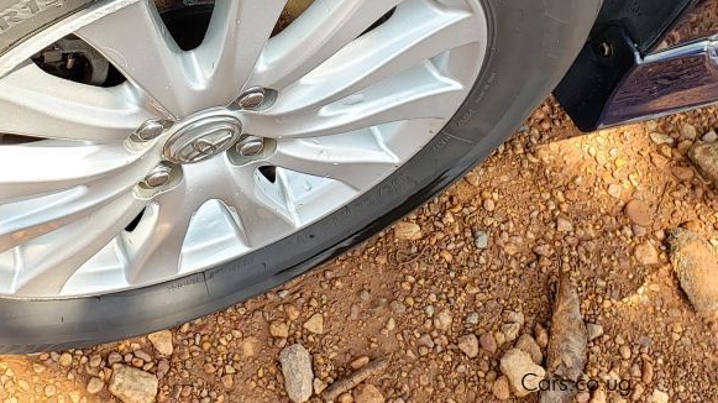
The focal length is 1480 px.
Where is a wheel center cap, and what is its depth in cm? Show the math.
Pixel: (203, 139)
Opposite edges: (163, 153), (240, 124)
Span in pixels = √((240 − 163)² + (153 − 124)²) = 82 px
True span ≈ 5.6 cm
Distance from the camera = focal length × true span ÷ span in pixels = 1480 × 5.6 ÷ 82 = 101.1 cm
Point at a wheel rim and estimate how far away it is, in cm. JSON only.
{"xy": [189, 124], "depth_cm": 98.7}
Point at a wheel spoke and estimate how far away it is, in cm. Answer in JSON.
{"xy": [10, 173], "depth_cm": 95.9}
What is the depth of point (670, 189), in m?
1.32
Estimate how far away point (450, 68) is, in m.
1.04
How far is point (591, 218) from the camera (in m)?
1.29
